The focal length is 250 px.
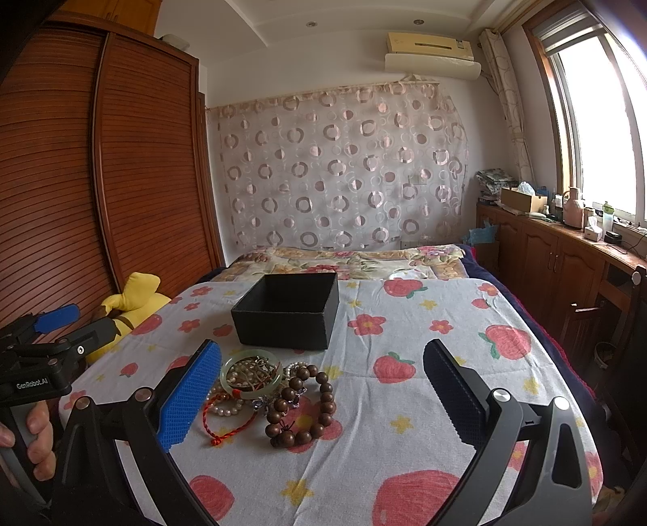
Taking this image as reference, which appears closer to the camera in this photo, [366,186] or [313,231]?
[366,186]

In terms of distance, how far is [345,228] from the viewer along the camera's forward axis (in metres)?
2.217

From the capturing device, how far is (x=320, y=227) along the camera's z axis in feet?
7.356

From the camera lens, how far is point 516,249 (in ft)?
4.416

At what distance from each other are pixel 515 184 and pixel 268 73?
2.435 meters

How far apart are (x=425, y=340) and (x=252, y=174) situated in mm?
2240

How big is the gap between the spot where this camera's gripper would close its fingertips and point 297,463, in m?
0.131

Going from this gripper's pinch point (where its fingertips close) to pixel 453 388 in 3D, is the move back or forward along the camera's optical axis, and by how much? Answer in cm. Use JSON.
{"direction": "back", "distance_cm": 5.5}

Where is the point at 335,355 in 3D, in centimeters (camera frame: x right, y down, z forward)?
(1.6, 10.3, 29.9)

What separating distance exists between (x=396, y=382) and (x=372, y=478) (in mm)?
116

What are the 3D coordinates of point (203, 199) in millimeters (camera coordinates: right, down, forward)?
(-704, -434, 1315)

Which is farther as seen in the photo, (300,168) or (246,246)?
(246,246)

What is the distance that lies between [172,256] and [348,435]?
3.910 ft

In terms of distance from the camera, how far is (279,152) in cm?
203.3

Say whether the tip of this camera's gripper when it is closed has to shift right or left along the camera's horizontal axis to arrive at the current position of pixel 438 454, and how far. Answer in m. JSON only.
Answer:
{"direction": "right", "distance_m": 0.097}

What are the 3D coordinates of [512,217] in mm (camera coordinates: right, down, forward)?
(1352, -397, 1360)

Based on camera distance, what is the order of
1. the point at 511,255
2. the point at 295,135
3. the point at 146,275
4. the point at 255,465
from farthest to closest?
1. the point at 295,135
2. the point at 511,255
3. the point at 146,275
4. the point at 255,465

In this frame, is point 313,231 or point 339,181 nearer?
point 339,181

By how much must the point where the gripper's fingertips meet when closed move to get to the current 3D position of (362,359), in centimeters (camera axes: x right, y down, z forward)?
(4.8, 6.8, 15.6)

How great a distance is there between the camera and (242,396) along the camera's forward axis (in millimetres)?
225

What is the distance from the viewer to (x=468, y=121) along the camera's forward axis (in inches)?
64.88

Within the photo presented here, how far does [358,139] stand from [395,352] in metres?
2.045

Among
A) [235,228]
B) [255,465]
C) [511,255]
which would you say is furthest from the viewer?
[235,228]

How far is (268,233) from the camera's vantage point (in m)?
2.327

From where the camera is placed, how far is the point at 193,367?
0.083 meters

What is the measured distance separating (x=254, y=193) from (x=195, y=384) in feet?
7.682

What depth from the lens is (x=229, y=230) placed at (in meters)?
2.363
